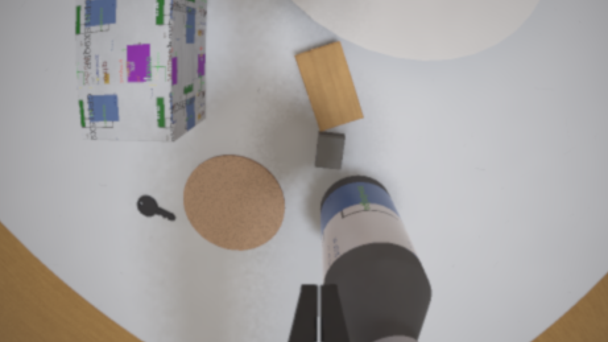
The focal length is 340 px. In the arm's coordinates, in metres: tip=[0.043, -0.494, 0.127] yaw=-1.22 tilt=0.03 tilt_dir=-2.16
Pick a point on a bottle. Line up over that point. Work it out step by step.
Bottle: at (376, 283)
Where the gripper would land: (316, 165)
Offset right in the image ≈ 0.028 m
Offset up in the image ≈ -0.014 m
Image right, in the arm's axes = (cos(yaw), sin(yaw)) = (cos(-1.22), sin(-1.22)) = (0.344, -0.939)
Image up, in the arm's axes = (-sin(yaw), cos(yaw)) = (0.939, 0.344)
Move = offset right · image right + offset up · image up = 0.028 · (0.344, -0.939) + (-0.014) · (0.939, 0.344) = (-0.004, -0.031) m
Target = tip + move = (0.043, -0.494) + (-0.004, -0.031) = (0.039, -0.525) m
Length of the move = √((-0.004)² + (-0.031)²) = 0.031 m
Lined up before moving (within 0.02 m)? 0.031 ≥ 0.02, so no
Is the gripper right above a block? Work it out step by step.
Block: at (330, 149)
Where the gripper would land: (316, 165)
Offset right in the image ≈ 0.010 m
Offset up in the image ≈ 0.016 m
Image right, in the arm's axes = (cos(yaw), sin(yaw)) = (cos(-1.22), sin(-1.22)) = (0.344, -0.939)
Image up, in the arm's axes = (-sin(yaw), cos(yaw)) = (0.939, 0.344)
Move = offset right · image right + offset up · image up = 0.010 · (0.344, -0.939) + 0.016 · (0.939, 0.344) = (0.018, -0.004) m
Target = tip + move = (0.043, -0.494) + (0.018, -0.004) = (0.061, -0.498) m
Length of the move = √(0.018² + (-0.004)²) = 0.018 m
Lined up (within 0.02 m)? 0.018 < 0.02, so yes
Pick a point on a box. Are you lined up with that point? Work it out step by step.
Box: at (141, 49)
Where the gripper would land: (316, 165)
Offset right in the image ≈ -0.100 m
Offset up in the image ≈ 0.095 m
Image right, in the arm's axes = (cos(yaw), sin(yaw)) = (cos(-1.22), sin(-1.22)) = (0.344, -0.939)
Image up, in the arm's axes = (-sin(yaw), cos(yaw)) = (0.939, 0.344)
Move = offset right · image right + offset up · image up = -0.100 · (0.344, -0.939) + 0.095 · (0.939, 0.344) = (0.055, 0.127) m
Target = tip + move = (0.043, -0.494) + (0.055, 0.127) = (0.098, -0.367) m
Length of the move = √(0.055² + 0.127²) = 0.138 m
Lined up (within 0.02 m)? 0.138 ≥ 0.02, so no
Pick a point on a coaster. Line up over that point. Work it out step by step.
Coaster: at (234, 202)
Where the gripper would land: (316, 165)
Offset right in the image ≈ -0.068 m
Offset up in the image ≈ -0.031 m
Image right, in the arm's axes = (cos(yaw), sin(yaw)) = (cos(-1.22), sin(-1.22)) = (0.344, -0.939)
Image up, in the arm's axes = (-sin(yaw), cos(yaw)) = (0.939, 0.344)
Move = offset right · image right + offset up · image up = -0.068 · (0.344, -0.939) + (-0.031) · (0.939, 0.344) = (-0.053, 0.053) m
Target = tip + move = (0.043, -0.494) + (-0.053, 0.053) = (-0.010, -0.441) m
Length of the move = √((-0.053)² + 0.053²) = 0.075 m
Lined up before moving (within 0.02 m)? 0.075 ≥ 0.02, so no
